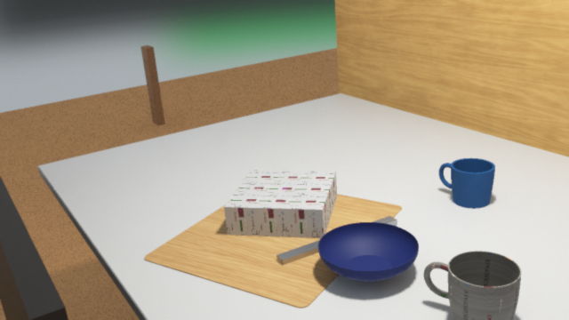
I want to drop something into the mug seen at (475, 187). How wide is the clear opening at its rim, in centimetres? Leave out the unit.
8

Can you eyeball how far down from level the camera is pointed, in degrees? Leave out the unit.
21

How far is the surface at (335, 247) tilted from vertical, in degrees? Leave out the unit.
51

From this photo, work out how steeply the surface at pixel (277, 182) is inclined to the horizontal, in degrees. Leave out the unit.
0

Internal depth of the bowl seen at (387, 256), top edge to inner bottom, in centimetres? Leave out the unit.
4

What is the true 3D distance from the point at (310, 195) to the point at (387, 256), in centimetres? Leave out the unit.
20

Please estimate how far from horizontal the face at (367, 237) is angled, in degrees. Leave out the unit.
42

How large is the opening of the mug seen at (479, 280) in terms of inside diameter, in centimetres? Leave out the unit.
9

